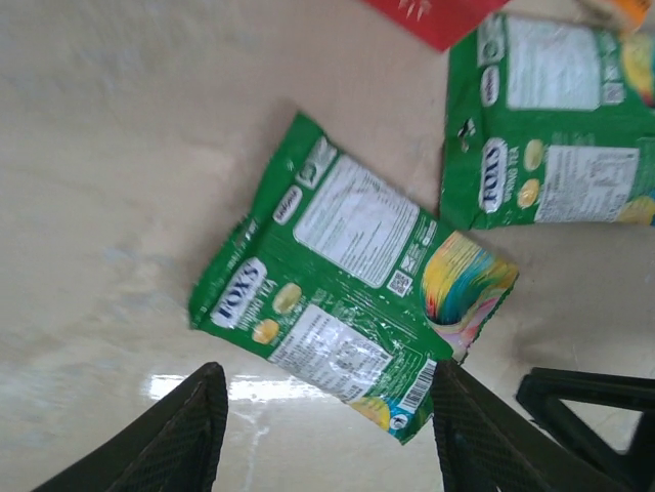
the green packet at [349, 297] to the point at [488, 144] straight line ... 5 in
the point at [297, 386] distance from lens ... 10 in
true distance the point at [307, 342] to the point at [335, 425] ... 3 in
the point at [488, 144] camera distance ... 10 in
closer one (the green packet at [349, 297], the point at [335, 425]) ... the green packet at [349, 297]
range to the point at [307, 342] ... 9 in
the point at [489, 112] camera depth ... 10 in
